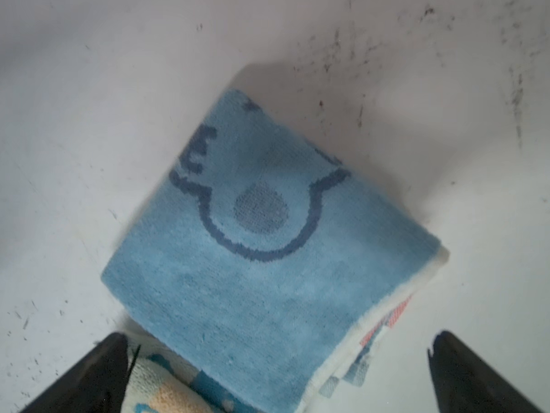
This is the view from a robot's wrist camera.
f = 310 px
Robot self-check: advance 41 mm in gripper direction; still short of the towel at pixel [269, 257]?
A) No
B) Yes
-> B
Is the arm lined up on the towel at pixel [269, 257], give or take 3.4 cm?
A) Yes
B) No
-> A
